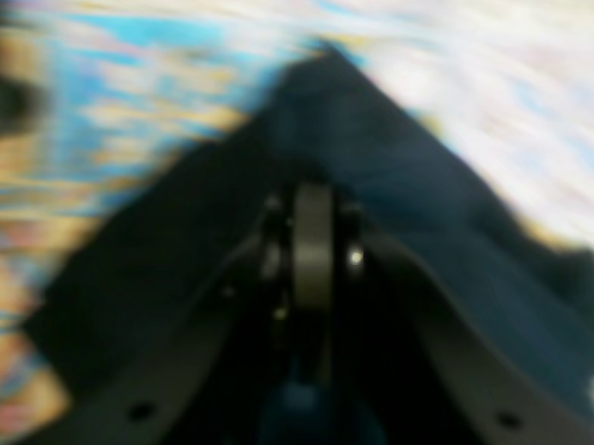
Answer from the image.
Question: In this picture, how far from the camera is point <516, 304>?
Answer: 19.0 centimetres

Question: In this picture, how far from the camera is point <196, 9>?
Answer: 21.9 centimetres

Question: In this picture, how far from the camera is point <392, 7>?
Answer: 22.5 centimetres

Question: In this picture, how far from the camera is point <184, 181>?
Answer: 20.2 centimetres

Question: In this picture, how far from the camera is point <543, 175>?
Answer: 21.5 centimetres

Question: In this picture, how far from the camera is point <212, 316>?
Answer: 7.8 centimetres

